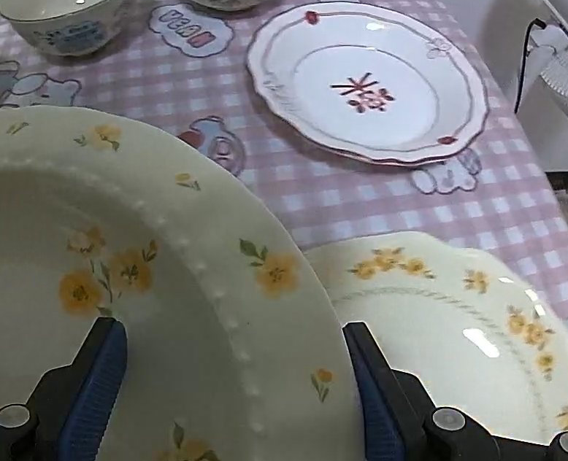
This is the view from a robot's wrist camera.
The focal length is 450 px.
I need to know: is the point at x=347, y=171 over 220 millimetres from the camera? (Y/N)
Y
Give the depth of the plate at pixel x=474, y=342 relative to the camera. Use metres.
0.225
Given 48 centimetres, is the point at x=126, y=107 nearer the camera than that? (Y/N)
Y
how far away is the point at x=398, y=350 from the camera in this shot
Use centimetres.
22.5
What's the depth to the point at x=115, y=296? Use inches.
4.8
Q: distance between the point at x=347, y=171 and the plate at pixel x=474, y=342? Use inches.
5.3
